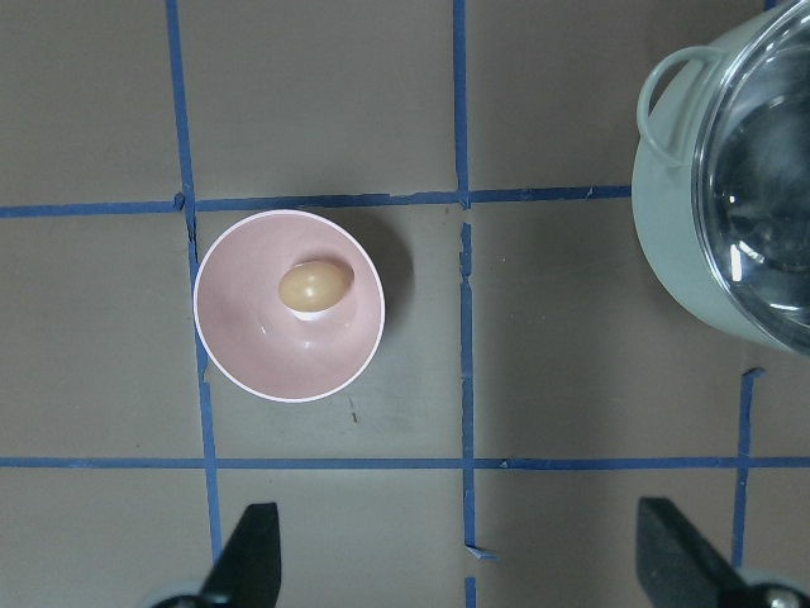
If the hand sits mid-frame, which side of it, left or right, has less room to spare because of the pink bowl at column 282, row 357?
left

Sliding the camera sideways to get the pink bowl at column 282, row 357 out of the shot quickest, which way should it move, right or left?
right

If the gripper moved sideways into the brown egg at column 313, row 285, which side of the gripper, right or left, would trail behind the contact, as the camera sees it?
right

